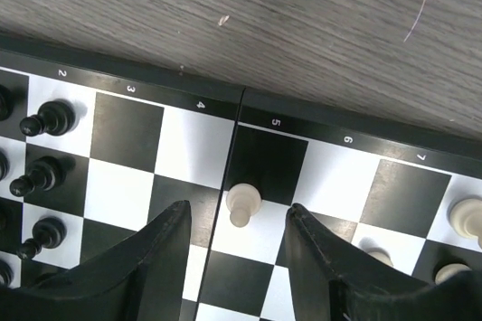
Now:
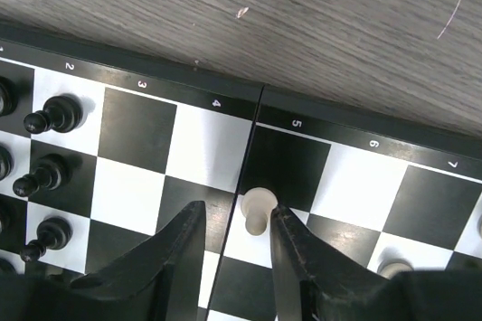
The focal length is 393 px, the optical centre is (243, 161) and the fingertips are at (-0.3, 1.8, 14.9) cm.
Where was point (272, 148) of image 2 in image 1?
[254, 146]
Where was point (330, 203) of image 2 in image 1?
[310, 197]
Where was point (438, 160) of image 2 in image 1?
[407, 154]
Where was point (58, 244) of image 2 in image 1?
[53, 243]
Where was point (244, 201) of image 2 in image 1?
[229, 196]
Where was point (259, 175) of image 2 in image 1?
[242, 172]
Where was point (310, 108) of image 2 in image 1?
[288, 108]
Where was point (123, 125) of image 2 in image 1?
[113, 127]
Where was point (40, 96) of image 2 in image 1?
[34, 101]
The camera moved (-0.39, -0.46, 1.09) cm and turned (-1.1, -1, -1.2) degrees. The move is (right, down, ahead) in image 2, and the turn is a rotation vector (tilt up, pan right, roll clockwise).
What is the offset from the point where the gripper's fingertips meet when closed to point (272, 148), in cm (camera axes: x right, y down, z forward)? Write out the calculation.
Same point in image 1: (254, 146)
Lens distortion: small
Corrected for the turn = (254, 146) rotated by (1.1, 1, 1.2) degrees = (261, 139)
Shift in x = 261 - 272 = -11 px
Pixels from centre = 261 - 243 = 18 px
Depth = (focal length * move right - pixels from centre * move ahead) / shift = (393 * (-0.39) - 18 * 1.09) / (-11) = (-153.27 - 19.62) / (-11) = -172.89 / (-11) = 15.7 cm
Right of the camera = (x - centre x) * depth / focal length = (272 - 243) * 15.7 / 393 = 1.2 cm
Down from the camera = (y - centre y) * depth / focal length = (148 - 161) * 15.7 / 393 = -0.5 cm
Offset = (right, down, depth) - fingertips = (1.2, -0.5, 15.7) - (-0.3, 1.8, 14.9) = (1.5, -2.3, 0.8) cm
Between the fingers? no
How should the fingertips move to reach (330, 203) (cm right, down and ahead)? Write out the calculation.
Same point in image 1: (310, 197)
Lens distortion: small
Corrected for the turn = (310, 197) rotated by (1.1, 1, 1.2) degrees = (316, 191)
Shift in x = 316 - 330 = -14 px
Pixels from centre = 316 - 243 = 73 px
Depth = (focal length * move right - pixels from centre * move ahead) / shift = (393 * (-0.39) - 73 * 1.09) / (-14) = (-153.27 - 79.57) / (-14) = -232.84 / (-14) = 16.6 cm
Right of the camera = (x - centre x) * depth / focal length = (330 - 243) * 16.6 / 393 = 3.7 cm
Down from the camera = (y - centre y) * depth / focal length = (203 - 161) * 16.6 / 393 = 1.8 cm
Offset = (right, down, depth) - fingertips = (3.7, 1.8, 16.6) - (-0.3, 1.8, 14.9) = (4.0, 0.0, 1.7) cm
Between the fingers? maybe
